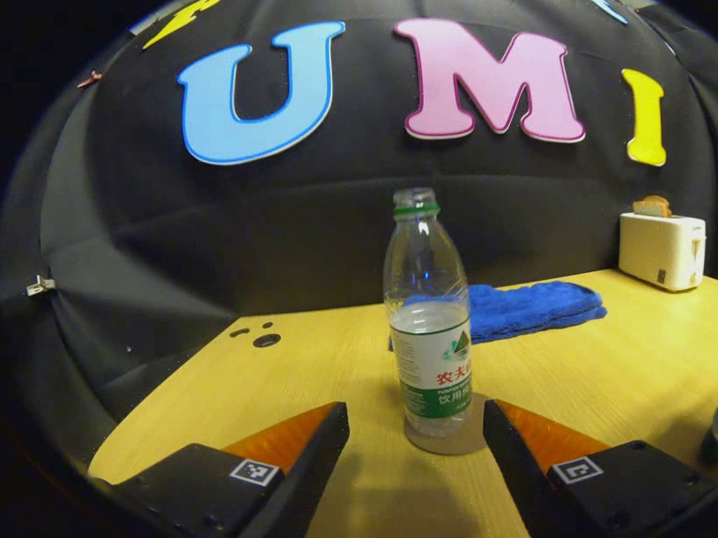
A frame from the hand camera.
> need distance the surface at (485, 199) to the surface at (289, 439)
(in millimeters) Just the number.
433
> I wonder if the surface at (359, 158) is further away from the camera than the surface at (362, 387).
Yes
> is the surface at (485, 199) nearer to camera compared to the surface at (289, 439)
No
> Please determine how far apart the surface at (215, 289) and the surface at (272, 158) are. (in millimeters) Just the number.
296
